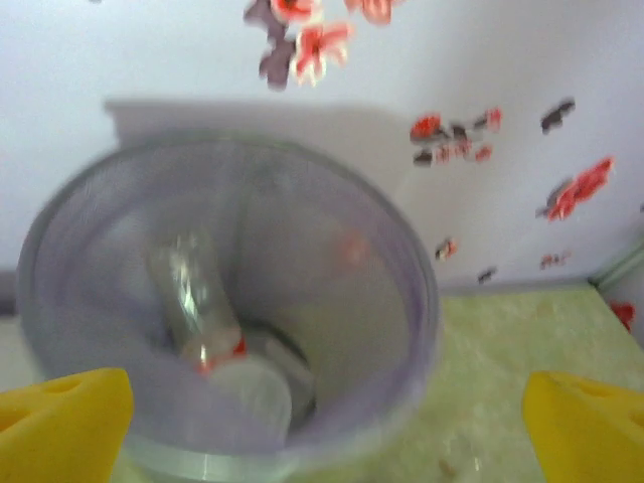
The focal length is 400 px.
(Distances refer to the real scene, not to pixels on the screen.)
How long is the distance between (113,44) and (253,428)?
27.1 cm

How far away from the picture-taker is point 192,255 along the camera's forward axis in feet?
1.17

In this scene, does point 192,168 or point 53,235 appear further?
point 192,168

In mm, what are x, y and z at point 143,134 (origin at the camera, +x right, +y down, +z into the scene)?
(-152, -91, 334)

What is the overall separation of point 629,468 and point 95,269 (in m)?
0.29

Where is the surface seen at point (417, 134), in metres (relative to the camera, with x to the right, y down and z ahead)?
(0.099, -0.112, 0.412)

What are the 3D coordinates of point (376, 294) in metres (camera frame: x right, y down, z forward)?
(0.049, 0.048, 0.354)

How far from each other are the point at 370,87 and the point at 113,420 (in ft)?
1.10

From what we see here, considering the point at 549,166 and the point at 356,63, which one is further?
the point at 549,166

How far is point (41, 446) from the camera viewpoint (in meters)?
0.07

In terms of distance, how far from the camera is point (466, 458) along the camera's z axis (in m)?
0.49

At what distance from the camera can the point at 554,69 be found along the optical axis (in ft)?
1.29

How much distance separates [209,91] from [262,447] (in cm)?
26.6

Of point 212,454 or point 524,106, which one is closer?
point 212,454

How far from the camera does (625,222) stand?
67.7 centimetres

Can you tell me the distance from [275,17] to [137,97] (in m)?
0.12

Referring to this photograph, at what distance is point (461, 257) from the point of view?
62.2 cm

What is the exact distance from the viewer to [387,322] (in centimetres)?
32.7

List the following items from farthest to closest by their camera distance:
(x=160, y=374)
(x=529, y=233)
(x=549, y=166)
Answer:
(x=529, y=233), (x=549, y=166), (x=160, y=374)

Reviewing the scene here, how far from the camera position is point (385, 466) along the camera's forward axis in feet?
1.51

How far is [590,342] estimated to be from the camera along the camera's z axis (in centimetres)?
68.0

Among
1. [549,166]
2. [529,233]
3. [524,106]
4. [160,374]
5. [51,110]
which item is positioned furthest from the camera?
[529,233]

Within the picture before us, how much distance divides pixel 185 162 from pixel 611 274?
84.6cm
